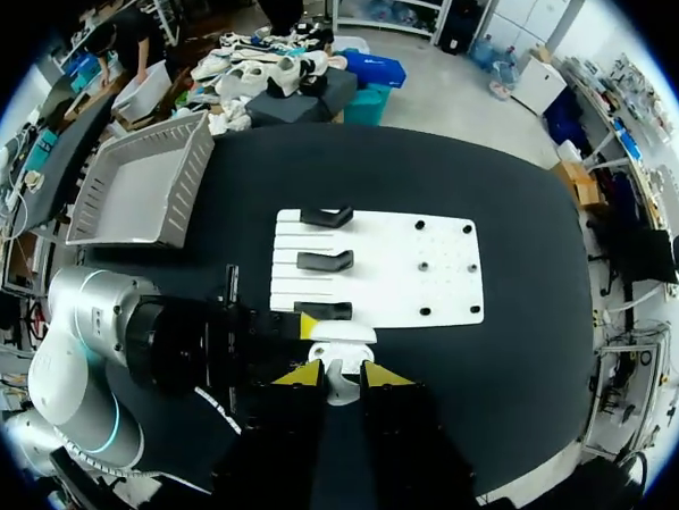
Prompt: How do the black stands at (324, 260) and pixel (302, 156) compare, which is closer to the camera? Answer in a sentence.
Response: The black stands at (324, 260), I think.

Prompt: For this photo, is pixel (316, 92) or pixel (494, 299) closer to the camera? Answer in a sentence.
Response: It's pixel (494, 299).

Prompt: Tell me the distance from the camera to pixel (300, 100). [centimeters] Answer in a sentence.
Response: It's roughly 58.8 centimetres from the lens.

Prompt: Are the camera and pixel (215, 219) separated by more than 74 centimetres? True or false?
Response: False

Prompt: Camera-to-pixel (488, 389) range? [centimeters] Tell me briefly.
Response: Around 27.3 centimetres.

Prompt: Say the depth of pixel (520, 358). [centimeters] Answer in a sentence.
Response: That's 28.5 centimetres.

